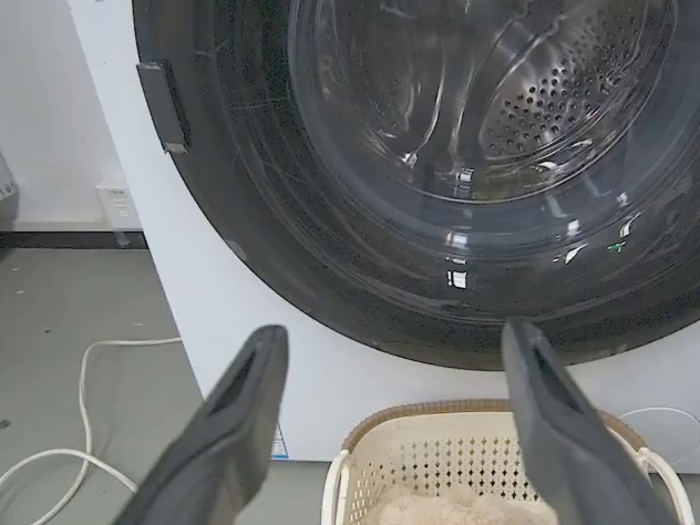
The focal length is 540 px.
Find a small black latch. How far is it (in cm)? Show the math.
Position in the image: (155, 74)
Edge pixels: (150, 62), (180, 151)
Size in pixels = √((180 - 150)² + (151 - 62)²) = 94 px
True size ≈ 6.0 cm
Distance from the camera = focal length · true size / size in pixels = 540 · 6.0 / 94 = 34.5 cm
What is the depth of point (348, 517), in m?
0.501
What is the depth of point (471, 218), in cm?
48.0
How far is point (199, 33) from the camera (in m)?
0.355
